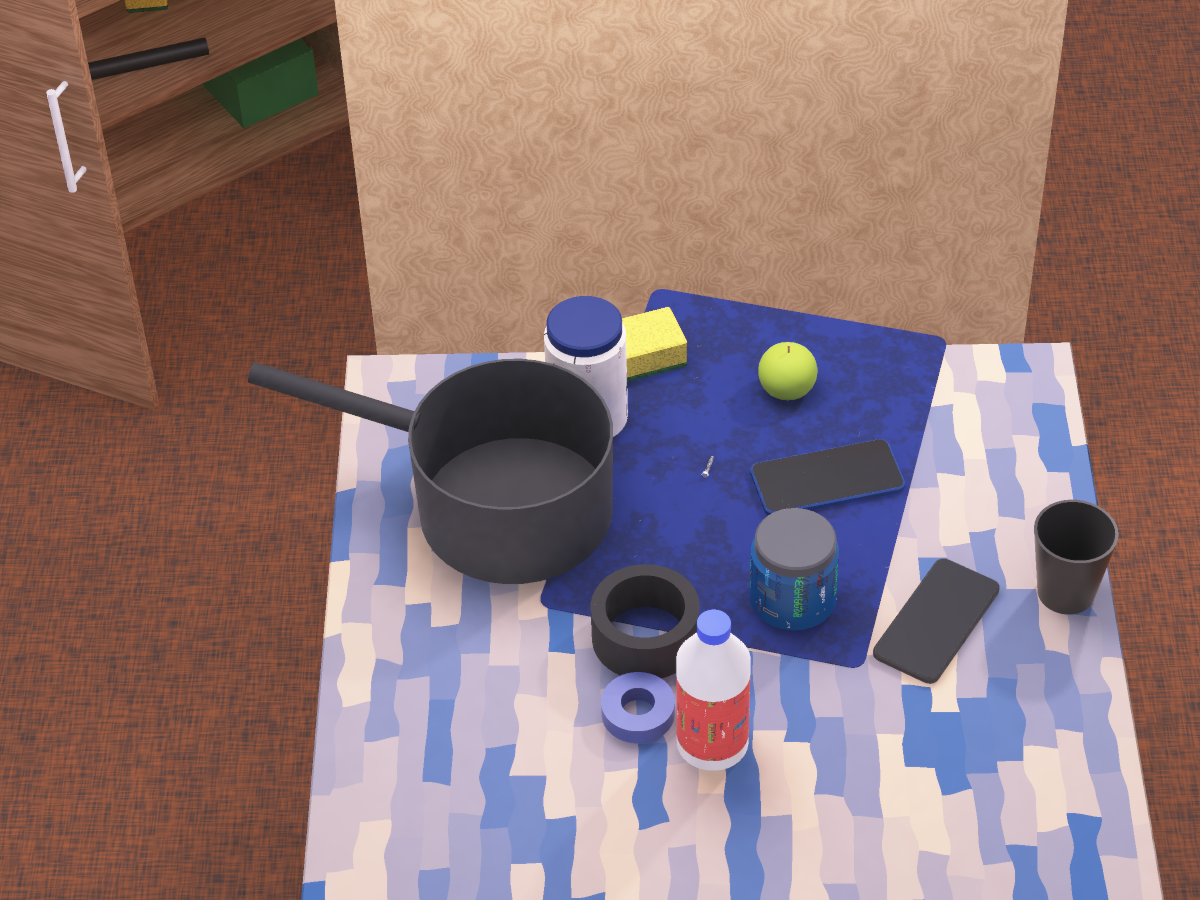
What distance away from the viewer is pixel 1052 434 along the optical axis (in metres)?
2.781

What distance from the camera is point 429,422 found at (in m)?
2.701

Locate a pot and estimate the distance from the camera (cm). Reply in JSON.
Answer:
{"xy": [497, 462], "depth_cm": 276.6}

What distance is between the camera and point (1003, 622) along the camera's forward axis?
2.617 m

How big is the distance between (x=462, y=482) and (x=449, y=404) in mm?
85

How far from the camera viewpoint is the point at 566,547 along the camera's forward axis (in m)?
2.644

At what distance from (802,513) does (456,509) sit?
0.331 metres

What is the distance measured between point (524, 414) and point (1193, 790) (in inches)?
39.94

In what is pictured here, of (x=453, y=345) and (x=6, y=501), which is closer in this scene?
(x=453, y=345)

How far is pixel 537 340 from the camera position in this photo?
3296 mm

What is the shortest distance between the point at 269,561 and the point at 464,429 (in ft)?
2.694

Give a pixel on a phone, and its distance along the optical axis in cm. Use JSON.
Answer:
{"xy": [828, 477], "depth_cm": 273.6}

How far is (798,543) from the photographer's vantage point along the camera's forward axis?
8.418ft

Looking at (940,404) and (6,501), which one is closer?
(940,404)

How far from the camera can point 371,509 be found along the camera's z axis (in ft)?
8.970

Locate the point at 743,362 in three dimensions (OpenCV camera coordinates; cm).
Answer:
(15.1, -9.2, 285.9)

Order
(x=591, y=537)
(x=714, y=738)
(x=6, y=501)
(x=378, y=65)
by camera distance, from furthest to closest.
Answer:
(x=6, y=501) → (x=378, y=65) → (x=591, y=537) → (x=714, y=738)

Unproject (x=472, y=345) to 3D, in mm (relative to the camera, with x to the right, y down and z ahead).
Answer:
(-155, -127, 3302)

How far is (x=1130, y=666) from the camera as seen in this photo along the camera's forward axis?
11.021ft
